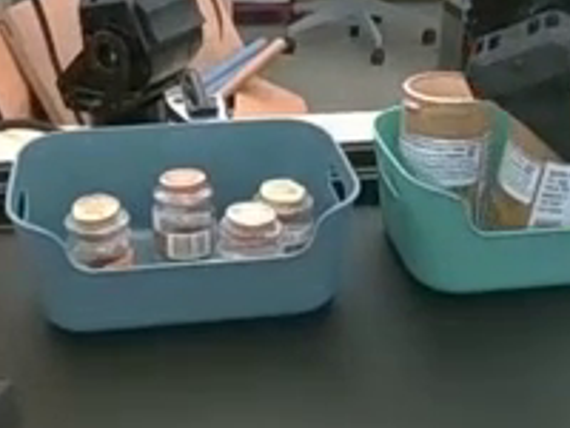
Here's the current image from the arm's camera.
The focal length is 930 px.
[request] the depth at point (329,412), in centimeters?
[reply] 48.2 centimeters.
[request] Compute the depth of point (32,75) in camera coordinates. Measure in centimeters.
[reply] 238.0 centimeters.
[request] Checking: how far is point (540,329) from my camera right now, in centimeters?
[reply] 55.4 centimeters.
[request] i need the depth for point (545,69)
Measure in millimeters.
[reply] 472 millimeters.
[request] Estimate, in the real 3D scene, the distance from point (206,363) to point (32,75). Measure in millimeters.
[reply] 2005 millimeters.
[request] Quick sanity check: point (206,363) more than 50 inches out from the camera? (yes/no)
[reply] No.
